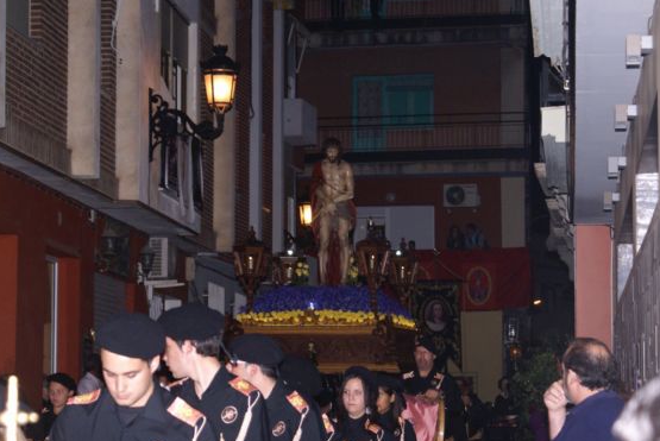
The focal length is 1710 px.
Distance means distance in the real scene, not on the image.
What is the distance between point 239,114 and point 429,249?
15154 mm

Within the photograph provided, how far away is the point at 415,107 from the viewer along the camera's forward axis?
161ft

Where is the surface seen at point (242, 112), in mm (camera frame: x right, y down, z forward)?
(-1645, -2023, 31935)

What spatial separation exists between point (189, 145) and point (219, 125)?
9.10ft

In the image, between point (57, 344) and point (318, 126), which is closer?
point (57, 344)

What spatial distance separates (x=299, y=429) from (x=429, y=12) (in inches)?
1524

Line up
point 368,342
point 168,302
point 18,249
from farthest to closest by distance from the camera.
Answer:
1. point 168,302
2. point 368,342
3. point 18,249

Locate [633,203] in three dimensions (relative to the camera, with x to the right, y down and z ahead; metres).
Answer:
(3.07, -0.17, 17.33)

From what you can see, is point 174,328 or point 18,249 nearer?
point 174,328

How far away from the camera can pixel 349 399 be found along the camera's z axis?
532 inches

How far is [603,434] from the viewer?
815 centimetres

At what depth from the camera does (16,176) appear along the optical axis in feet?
63.8

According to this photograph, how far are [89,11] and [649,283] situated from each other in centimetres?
989

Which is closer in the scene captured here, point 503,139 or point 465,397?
point 465,397

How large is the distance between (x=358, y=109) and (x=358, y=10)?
287 cm

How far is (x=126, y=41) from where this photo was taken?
22.3 m

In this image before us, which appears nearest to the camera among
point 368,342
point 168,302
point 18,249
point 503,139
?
point 18,249

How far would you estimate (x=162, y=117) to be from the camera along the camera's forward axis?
2304cm

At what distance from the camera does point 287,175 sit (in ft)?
124

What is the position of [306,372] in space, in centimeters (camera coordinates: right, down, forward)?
(-19, 121, 1354)

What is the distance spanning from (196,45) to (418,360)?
1026 centimetres

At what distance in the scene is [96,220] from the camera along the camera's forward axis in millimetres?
23247

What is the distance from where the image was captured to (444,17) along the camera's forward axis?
156 feet
